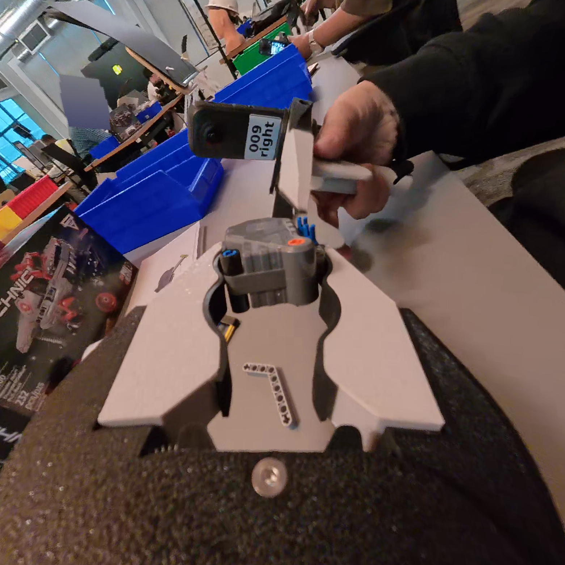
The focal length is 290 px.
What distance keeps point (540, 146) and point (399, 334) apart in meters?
1.35

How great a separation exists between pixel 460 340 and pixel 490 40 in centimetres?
25.6

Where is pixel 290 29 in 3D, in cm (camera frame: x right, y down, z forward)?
(3.0, -115.3, 131.1)

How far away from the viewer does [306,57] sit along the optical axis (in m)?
1.04

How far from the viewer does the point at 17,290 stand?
0.972 feet

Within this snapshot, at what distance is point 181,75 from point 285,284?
4.169 ft

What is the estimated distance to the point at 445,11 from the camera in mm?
846

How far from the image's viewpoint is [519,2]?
91.17 inches

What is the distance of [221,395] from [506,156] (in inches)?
61.60

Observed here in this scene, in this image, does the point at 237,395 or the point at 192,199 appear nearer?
the point at 237,395

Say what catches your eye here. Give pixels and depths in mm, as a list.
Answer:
- black pin (232,265): 109 mm
- grey table (489,305): 187 mm
- bent grey beam (279,394): 207 mm
- grey lego motor block (272,268): 107 mm

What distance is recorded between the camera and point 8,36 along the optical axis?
4561 mm

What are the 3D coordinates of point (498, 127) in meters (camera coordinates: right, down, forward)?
(0.196, -0.142, 0.272)

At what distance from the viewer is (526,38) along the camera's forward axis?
0.798 ft

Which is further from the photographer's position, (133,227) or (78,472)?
(133,227)

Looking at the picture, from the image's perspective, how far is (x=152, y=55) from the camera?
3.276 feet

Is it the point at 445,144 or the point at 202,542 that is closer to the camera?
the point at 202,542

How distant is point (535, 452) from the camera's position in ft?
0.45
